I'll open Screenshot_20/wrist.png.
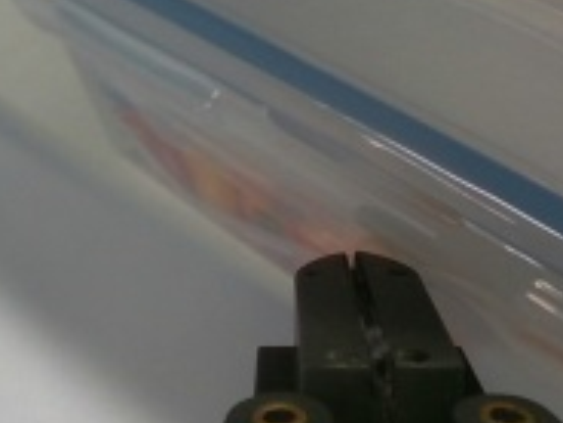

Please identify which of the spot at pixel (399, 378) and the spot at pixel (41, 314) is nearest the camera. spot at pixel (399, 378)
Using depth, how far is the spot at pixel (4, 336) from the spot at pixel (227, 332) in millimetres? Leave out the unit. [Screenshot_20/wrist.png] 57
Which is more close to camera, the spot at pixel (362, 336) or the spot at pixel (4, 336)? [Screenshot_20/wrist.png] spot at pixel (362, 336)
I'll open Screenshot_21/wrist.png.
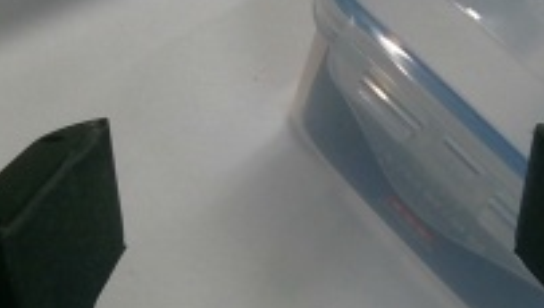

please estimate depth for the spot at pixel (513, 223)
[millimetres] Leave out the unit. 133
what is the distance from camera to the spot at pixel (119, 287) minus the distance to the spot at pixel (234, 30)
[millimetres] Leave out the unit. -57
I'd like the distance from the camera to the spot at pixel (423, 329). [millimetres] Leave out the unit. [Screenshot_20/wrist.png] 83
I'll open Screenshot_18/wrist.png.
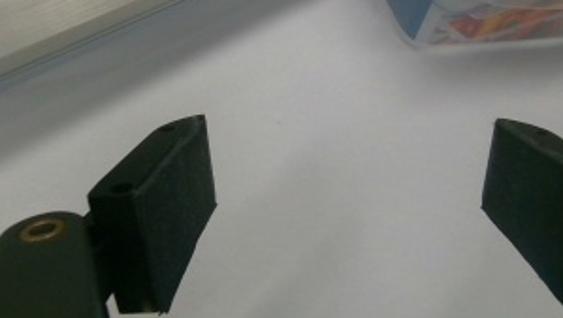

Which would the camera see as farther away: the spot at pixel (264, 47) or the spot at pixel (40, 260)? spot at pixel (264, 47)
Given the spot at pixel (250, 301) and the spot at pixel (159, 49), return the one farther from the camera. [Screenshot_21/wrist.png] spot at pixel (159, 49)
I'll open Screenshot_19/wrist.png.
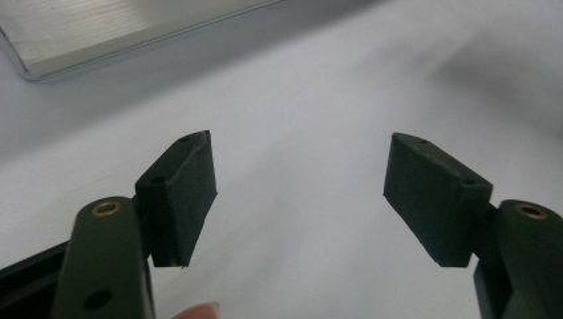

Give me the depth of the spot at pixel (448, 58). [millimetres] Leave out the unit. 288
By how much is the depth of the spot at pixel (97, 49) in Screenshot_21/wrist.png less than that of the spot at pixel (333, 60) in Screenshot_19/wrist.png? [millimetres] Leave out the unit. 40
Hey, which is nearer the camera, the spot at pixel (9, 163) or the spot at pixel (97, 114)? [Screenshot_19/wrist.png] spot at pixel (9, 163)
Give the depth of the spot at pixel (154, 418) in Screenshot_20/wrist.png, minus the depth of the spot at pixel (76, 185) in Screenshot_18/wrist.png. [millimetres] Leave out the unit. -42
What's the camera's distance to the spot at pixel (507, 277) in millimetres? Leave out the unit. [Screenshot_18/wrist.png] 185
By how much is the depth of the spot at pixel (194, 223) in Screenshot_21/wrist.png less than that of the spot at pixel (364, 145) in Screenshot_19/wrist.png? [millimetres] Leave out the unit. 27
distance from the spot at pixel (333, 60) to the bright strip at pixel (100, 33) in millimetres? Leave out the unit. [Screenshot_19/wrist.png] 172
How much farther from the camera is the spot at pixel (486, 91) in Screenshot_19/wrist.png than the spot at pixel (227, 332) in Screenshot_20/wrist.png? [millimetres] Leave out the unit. 112
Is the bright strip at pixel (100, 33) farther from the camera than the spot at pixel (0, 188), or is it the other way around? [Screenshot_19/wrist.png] bright strip at pixel (100, 33)
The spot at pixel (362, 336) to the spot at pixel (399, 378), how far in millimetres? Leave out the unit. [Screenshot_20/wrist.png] 9
